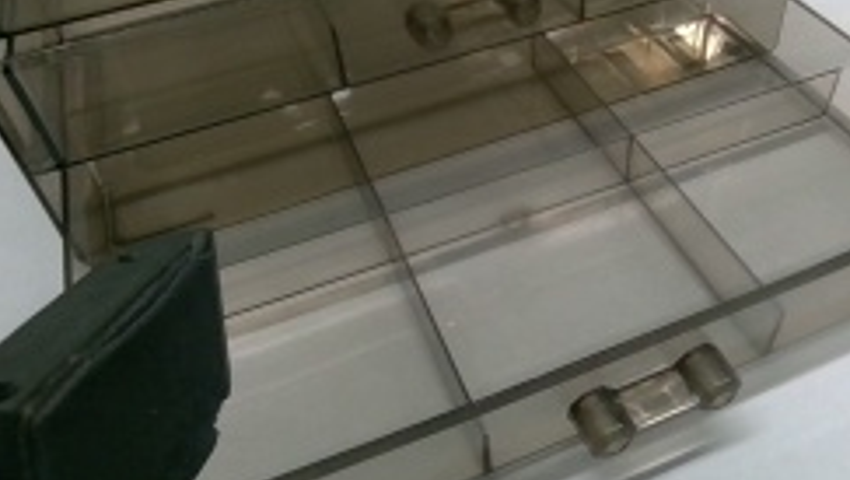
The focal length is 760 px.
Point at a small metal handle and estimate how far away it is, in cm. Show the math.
Pixel: (697, 383)
Opposite edges: (578, 433), (729, 367)
Apparent span = √((729 - 578)² + (433 - 367)²) = 165 px
Actual span ≈ 3.5 cm
Depth = focal length × actual span / apparent span = 760 × 3.5 / 165 = 16.1 cm
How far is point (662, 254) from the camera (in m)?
0.206
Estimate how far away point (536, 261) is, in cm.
20.7
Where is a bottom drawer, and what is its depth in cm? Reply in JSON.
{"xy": [641, 187], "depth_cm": 22.5}
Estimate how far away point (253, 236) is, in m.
0.219
